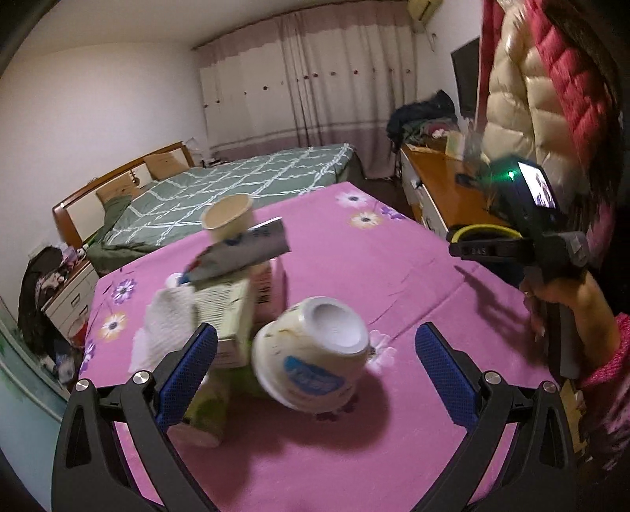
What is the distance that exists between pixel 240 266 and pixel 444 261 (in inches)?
10.88

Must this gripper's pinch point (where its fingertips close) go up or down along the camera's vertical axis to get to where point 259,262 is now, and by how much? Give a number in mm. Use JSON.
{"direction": "up", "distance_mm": 32}

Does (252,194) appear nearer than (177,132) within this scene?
Yes

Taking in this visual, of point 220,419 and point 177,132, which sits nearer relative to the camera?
point 220,419

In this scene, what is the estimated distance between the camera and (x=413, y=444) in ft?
0.456

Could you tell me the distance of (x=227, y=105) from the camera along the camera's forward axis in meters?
2.802

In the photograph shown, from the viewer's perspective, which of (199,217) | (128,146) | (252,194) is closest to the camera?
(199,217)

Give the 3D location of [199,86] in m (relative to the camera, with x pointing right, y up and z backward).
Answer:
(-1.712, 2.598, -2.647)

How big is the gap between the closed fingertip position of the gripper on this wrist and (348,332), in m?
0.055

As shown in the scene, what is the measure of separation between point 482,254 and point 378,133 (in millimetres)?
2962

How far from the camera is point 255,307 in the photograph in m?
0.248

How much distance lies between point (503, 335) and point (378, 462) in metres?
0.184

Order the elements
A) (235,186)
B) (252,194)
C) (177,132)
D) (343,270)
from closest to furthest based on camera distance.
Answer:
(343,270) → (252,194) → (235,186) → (177,132)

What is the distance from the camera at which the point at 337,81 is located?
7.897ft

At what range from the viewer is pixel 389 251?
35.9cm

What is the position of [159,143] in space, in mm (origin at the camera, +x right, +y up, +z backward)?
(-1870, 1407, -2266)

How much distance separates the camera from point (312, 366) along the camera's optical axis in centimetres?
15.3

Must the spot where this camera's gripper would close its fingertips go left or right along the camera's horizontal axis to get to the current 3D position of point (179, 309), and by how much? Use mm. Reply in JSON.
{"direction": "left", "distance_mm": 109}

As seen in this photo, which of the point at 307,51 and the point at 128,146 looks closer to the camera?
the point at 128,146

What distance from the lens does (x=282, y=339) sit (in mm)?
164

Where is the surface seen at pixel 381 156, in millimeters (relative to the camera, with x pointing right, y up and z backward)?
(859, 1303, -2776)

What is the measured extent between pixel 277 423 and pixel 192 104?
3.798m

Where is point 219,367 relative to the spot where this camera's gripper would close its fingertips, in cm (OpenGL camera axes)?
(-7.6, -5.2, -4.3)

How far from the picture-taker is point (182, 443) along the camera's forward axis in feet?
0.510

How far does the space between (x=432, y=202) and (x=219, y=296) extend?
0.952 meters

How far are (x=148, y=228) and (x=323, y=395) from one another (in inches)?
59.94

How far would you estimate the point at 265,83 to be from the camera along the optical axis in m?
2.560
